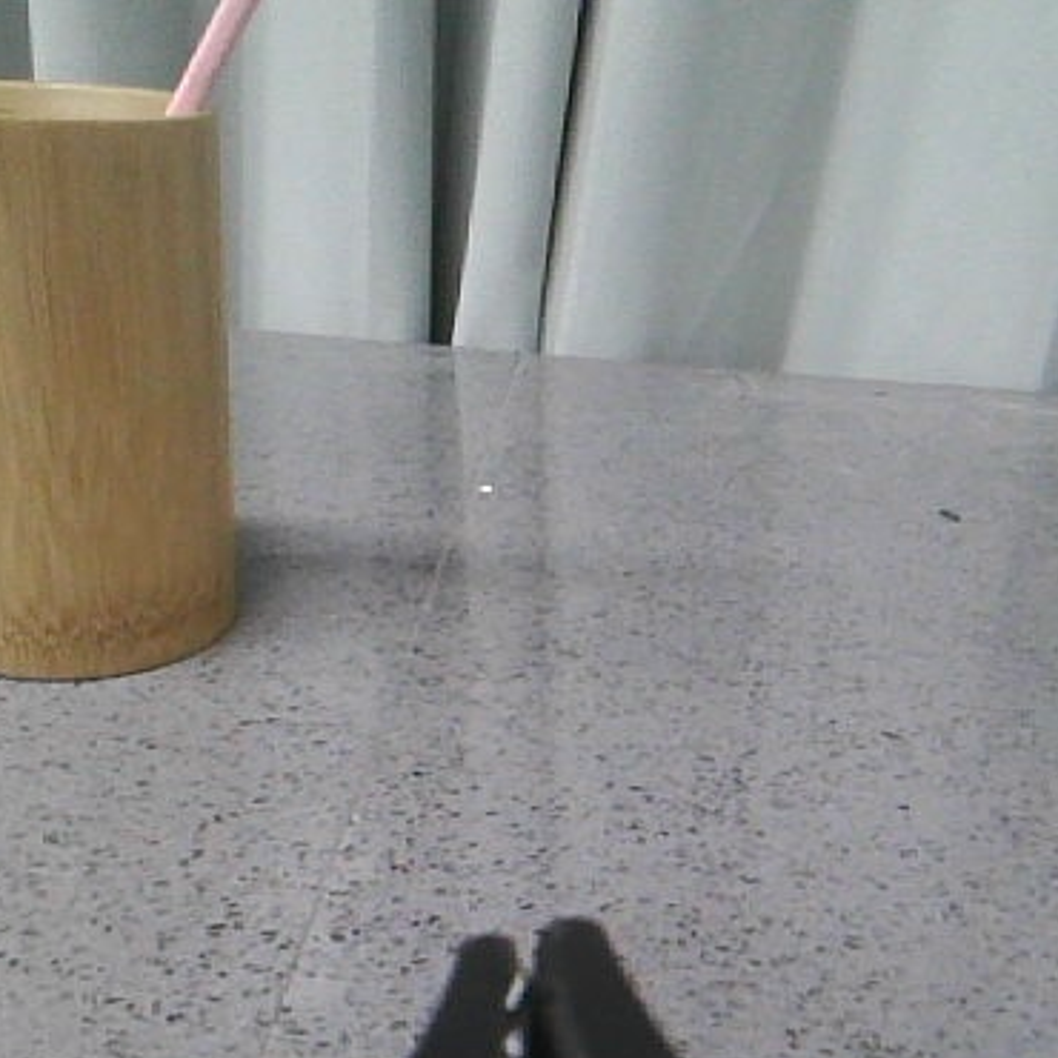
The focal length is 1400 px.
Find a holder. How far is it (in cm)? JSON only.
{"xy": [50, 378], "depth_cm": 30.6}
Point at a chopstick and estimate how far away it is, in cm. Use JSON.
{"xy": [210, 50], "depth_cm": 31.3}
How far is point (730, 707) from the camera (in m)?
0.351
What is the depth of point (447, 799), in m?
0.303
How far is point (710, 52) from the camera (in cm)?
62.2
